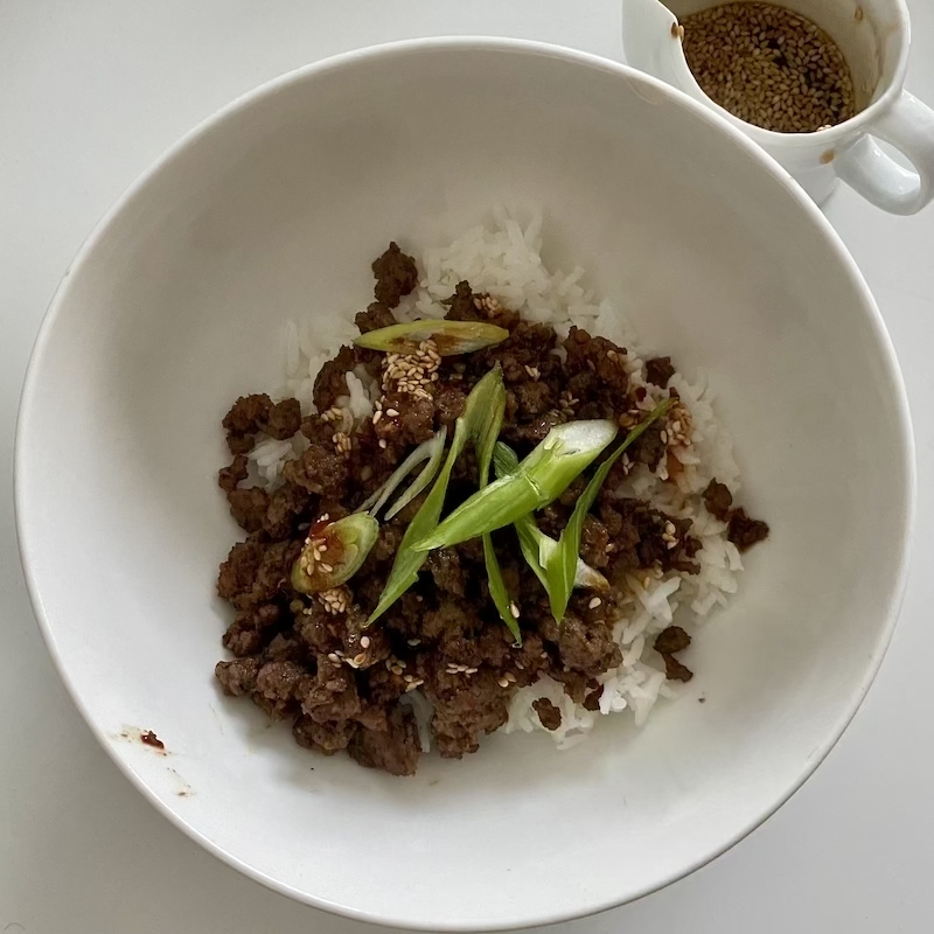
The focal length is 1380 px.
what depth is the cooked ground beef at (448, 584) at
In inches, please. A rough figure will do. Somewhere near 13in.
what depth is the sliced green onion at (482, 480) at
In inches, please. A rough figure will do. Somewhere near 13in.
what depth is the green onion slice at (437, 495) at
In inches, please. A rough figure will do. Somewhere near 13in.
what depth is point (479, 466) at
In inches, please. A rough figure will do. Somewhere near 13in.
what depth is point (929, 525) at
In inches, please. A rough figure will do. Somewhere near 14in.
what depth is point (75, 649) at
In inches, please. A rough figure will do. Somewhere near 12in.
